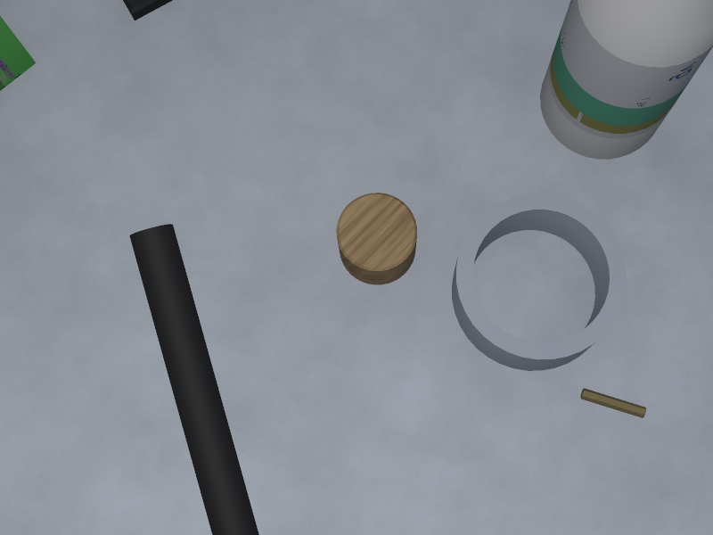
Measure the cylinder at 377,238 to point 403,494, straight line.
0.149 m
distance camera the cylinder at 377,238
0.683 m
Does point 605,10 lie beyond 0.8 m of the camera? Reply YES or NO.
NO
point 153,258 vs point 386,256, which is further away
point 386,256
What's the straight distance from point 70,28 over to point 605,10?
0.360 m
Please determine how far apart point 153,258 and point 604,273 are.
0.261 m
